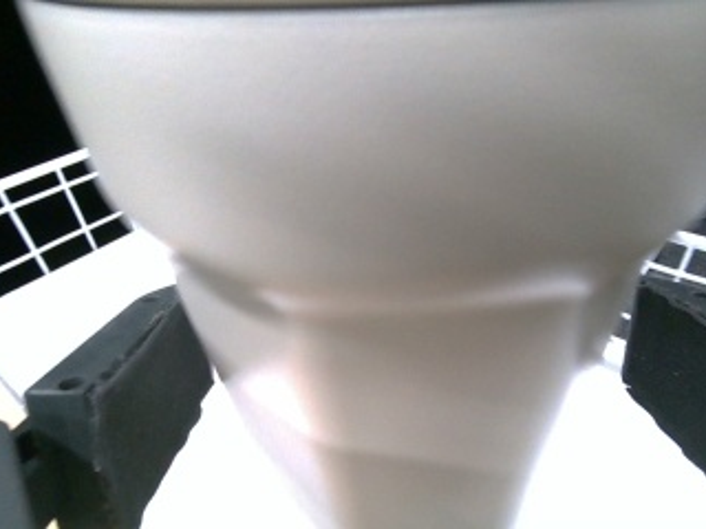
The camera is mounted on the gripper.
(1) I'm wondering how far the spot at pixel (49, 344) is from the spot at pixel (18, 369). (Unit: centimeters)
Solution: Roughly 1.4 centimeters
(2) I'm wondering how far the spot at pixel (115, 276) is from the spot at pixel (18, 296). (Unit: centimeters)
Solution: Roughly 4.4 centimeters
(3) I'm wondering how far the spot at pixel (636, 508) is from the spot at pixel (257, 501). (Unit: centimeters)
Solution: Roughly 11.6 centimeters
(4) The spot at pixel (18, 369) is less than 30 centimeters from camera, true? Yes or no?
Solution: Yes
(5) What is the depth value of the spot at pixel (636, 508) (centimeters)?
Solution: Roughly 14.1 centimeters
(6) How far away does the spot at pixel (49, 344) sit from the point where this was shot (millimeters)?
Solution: Roughly 207 millimeters
